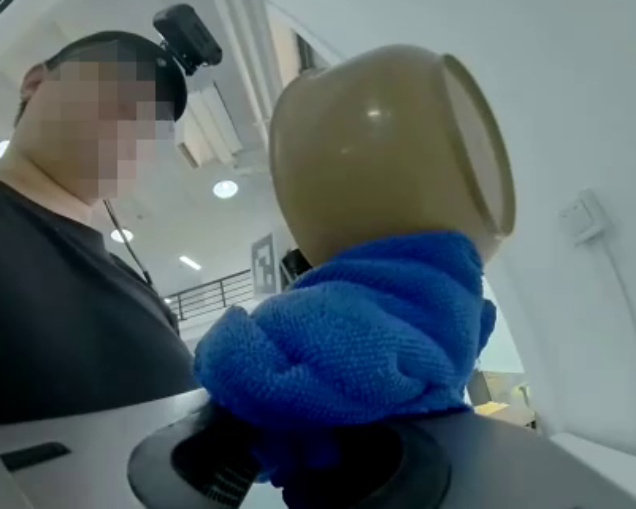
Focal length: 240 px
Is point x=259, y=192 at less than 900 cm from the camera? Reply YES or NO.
YES
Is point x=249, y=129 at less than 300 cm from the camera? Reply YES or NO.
NO
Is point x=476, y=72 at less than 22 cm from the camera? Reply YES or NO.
NO
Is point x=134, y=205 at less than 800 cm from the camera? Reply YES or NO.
YES
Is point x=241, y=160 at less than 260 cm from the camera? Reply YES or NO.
NO
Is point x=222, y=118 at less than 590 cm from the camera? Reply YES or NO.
YES
